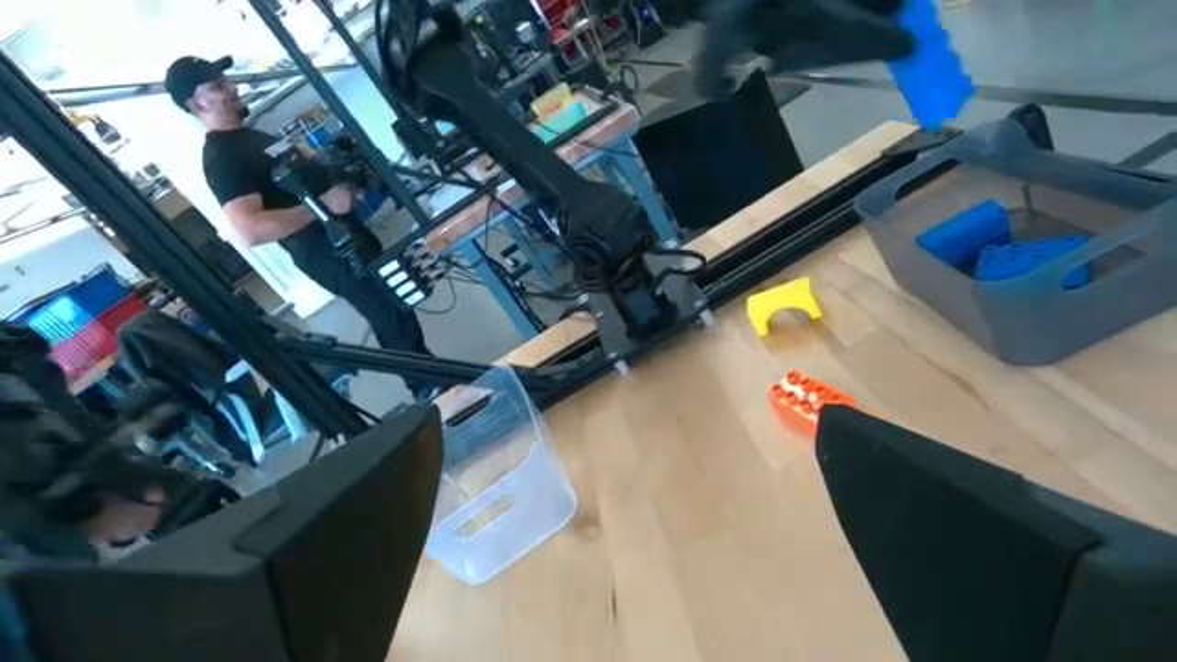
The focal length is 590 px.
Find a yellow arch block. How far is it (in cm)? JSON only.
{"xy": [791, 295], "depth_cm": 55.6}
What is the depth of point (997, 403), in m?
0.384
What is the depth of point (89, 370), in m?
3.082
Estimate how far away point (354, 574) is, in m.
0.071
